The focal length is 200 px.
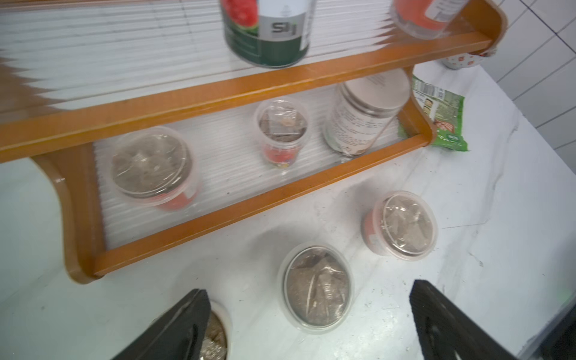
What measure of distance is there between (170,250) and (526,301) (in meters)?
0.50

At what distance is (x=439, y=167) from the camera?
35.2cm

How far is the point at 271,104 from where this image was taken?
23.7 cm

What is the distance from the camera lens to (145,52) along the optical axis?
0.459 feet

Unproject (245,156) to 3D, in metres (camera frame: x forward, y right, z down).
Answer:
(0.296, -0.070, -0.032)

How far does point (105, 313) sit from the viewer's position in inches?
8.25

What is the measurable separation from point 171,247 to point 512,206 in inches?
21.04

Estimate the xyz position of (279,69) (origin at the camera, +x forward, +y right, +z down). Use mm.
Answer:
(154, -11, -79)

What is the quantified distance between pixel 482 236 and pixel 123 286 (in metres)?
0.50

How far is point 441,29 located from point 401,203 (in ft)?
0.57

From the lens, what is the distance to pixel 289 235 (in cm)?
26.9

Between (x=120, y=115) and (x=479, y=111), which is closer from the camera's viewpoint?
(x=120, y=115)

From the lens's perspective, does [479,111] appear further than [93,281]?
Yes

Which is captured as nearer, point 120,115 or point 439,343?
point 439,343

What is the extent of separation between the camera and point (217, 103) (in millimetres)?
137

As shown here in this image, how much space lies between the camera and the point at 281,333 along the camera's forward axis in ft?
0.76

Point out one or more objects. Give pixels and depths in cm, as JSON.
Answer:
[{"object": "green packet", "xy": [443, 119], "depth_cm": 38.3}]

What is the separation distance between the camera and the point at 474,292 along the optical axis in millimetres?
286
